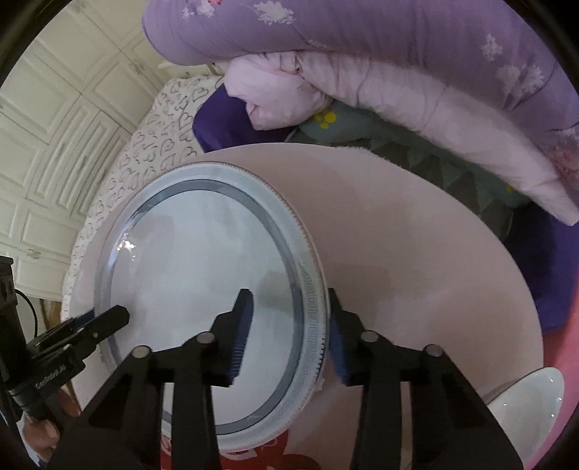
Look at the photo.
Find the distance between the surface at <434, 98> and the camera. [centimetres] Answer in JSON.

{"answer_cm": 23.2}

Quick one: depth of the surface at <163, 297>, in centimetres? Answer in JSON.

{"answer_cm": 14.9}

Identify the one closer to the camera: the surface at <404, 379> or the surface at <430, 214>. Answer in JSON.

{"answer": "surface at <404, 379>"}

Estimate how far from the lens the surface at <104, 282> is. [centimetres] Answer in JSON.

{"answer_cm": 15.2}

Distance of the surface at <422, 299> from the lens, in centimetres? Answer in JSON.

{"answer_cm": 10.8}

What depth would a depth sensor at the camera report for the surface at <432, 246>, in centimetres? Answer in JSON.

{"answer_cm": 11.4}

